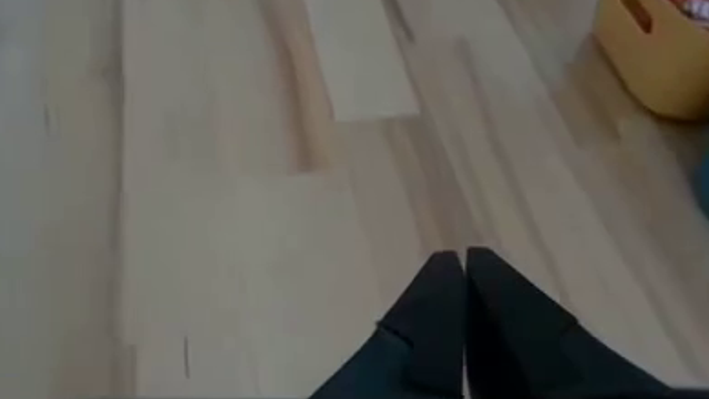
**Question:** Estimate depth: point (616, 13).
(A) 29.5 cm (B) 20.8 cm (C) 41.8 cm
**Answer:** A

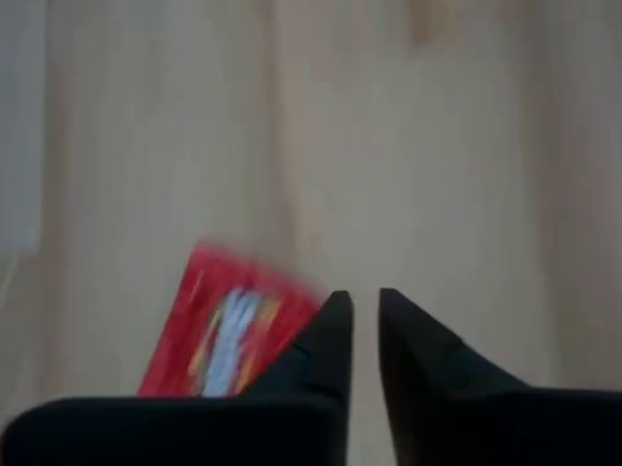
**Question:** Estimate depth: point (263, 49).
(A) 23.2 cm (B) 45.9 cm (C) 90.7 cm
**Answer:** A

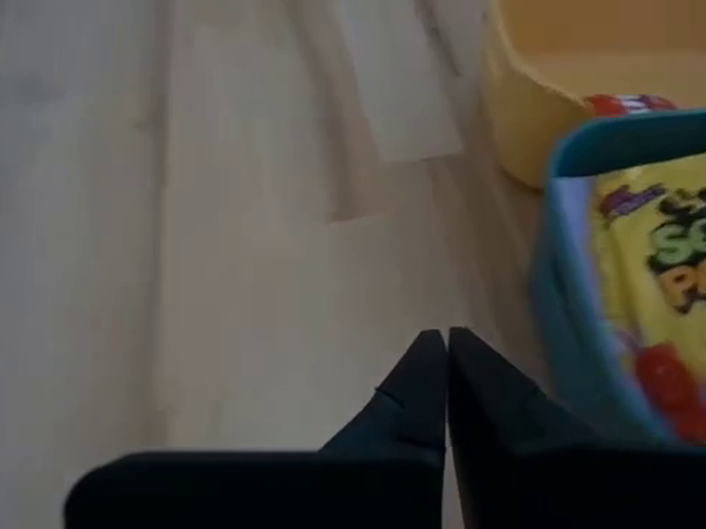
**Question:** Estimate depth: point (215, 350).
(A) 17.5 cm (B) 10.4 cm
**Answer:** A

